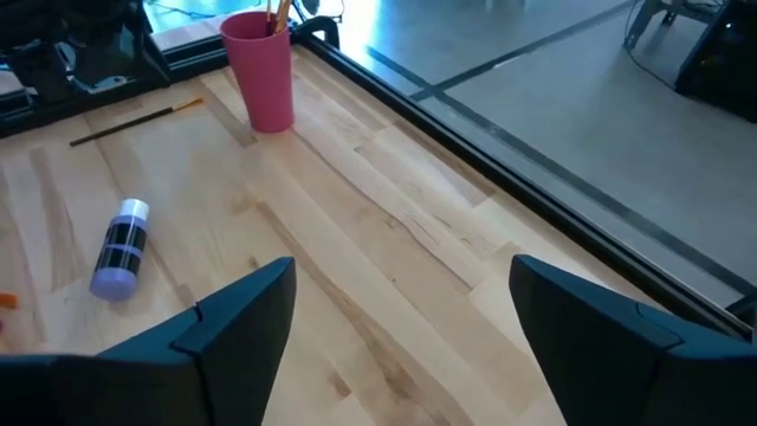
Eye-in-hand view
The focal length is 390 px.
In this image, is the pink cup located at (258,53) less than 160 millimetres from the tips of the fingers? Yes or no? No
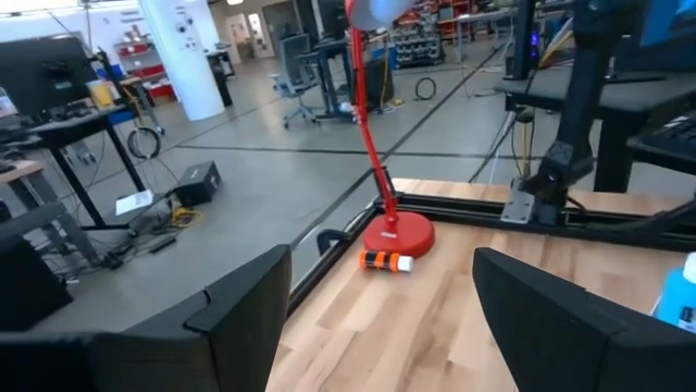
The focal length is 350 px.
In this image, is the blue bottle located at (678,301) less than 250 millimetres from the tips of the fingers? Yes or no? No
